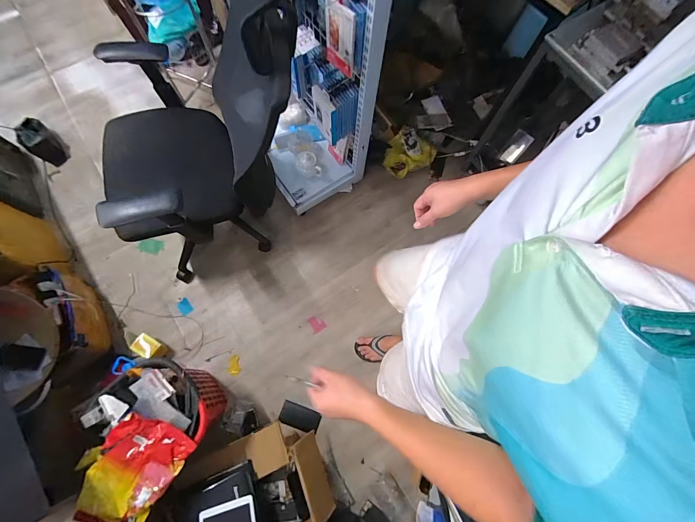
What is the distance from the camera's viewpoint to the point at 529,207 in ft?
0.965

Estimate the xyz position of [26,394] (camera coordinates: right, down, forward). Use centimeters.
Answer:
(-106.2, 44.3, 104.4)

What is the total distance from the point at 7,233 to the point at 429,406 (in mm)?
1686

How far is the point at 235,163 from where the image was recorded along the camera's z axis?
1201 mm

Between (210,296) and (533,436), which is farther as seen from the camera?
(210,296)

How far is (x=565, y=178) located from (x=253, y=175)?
1158 millimetres

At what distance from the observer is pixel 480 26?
172.3 cm

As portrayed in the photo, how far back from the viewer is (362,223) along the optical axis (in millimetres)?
1582

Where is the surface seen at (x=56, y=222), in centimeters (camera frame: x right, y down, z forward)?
(-140.3, -18.7, 151.9)

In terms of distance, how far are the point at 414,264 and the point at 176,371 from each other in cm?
86.3

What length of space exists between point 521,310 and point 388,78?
6.269 ft

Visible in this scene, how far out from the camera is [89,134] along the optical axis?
1.637 meters

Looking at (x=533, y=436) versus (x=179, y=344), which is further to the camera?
(x=179, y=344)

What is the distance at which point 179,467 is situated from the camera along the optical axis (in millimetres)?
933

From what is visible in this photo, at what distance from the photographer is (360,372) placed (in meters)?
1.363

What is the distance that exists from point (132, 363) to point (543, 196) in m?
1.286

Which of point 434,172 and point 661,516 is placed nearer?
point 661,516

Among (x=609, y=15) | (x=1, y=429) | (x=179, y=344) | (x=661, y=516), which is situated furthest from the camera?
(x=179, y=344)

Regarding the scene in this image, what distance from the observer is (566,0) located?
1.015 metres

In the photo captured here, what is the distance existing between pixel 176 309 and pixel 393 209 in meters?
1.130

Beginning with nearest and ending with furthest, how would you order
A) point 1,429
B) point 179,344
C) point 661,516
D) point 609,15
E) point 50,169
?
point 661,516, point 609,15, point 1,429, point 179,344, point 50,169

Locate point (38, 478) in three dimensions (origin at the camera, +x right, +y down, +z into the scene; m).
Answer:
(-0.988, 0.695, 1.007)

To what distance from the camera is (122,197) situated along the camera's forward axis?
1.199 metres
